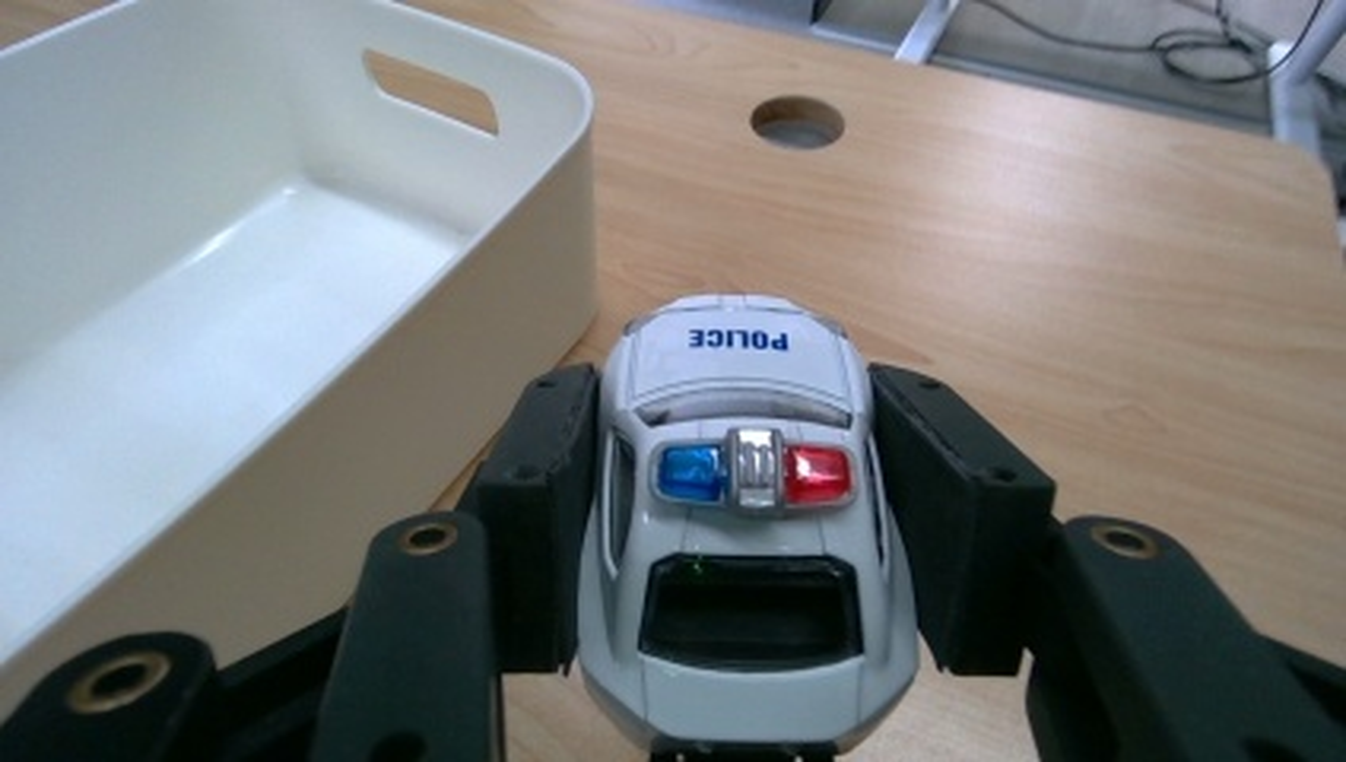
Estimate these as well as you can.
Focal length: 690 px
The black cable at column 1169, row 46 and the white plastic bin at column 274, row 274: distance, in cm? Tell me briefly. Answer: Around 195.2 cm.
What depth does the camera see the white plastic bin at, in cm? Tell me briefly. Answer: It's 29.8 cm away.
